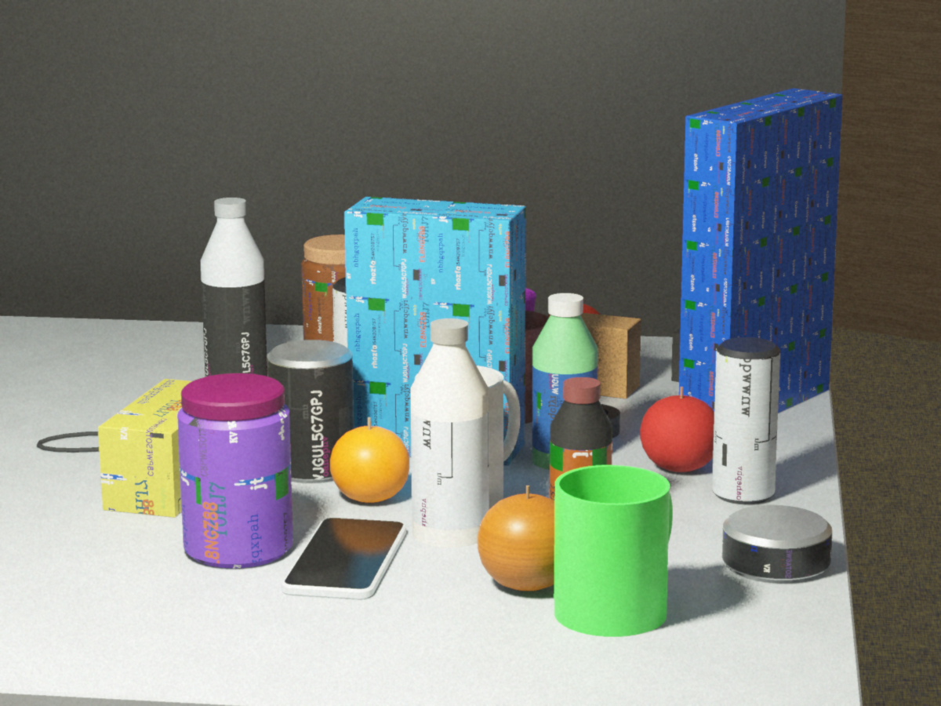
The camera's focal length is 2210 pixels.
Input: Looking at this photo, is the point at (343, 602) or the point at (328, 187) farther from where the picture was taken?
Output: The point at (328, 187) is further.
Input: Looking at this photo, is the bottle located at (233, 296) or the point at (533, 260) farther from where the picture was taken?
Output: The point at (533, 260) is further.
Input: Looking at this photo, is the point at (133, 191) or the point at (445, 242) farther from where the picture was taken?
Output: The point at (133, 191) is further.
Input: Can you estimate how far the bottle located at (233, 296) is from the point at (542, 489), in metres? No need to be exact.
Output: Roughly 0.4m.
Input: How much distance separates the camera from the can located at (314, 402), in metres? No need to be exact.
Output: The camera is 1.9m from the can located at (314, 402).
Input: Based on this photo, what's the distance between the point at (343, 602) and the can located at (314, 402), in metres? No need to be exact.
Output: 0.3m or so.
